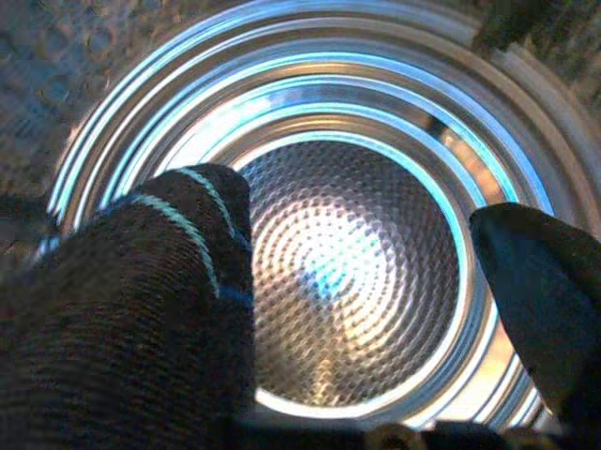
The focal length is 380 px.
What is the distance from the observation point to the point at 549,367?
0.259ft

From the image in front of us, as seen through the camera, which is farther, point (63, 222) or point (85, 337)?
point (63, 222)

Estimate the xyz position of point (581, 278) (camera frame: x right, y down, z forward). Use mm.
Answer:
(50, 11, 68)

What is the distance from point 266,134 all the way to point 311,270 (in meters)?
0.169

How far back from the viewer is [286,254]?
0.431 m

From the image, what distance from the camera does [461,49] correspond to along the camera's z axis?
40.0 centimetres

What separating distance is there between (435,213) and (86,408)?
416 mm

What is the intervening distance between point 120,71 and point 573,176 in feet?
1.560

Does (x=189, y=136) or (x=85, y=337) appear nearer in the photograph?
(x=85, y=337)

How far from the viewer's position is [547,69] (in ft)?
1.224

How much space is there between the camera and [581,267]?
2.76 inches

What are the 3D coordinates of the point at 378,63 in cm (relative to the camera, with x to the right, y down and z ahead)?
(8.8, -17.7, 42.8)

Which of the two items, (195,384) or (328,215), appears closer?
(195,384)

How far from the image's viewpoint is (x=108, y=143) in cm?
41.0

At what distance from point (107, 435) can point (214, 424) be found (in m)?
0.020

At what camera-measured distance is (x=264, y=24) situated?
0.419 meters

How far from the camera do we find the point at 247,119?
0.448 meters

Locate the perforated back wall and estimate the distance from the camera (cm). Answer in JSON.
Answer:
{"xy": [347, 273], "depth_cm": 42.0}
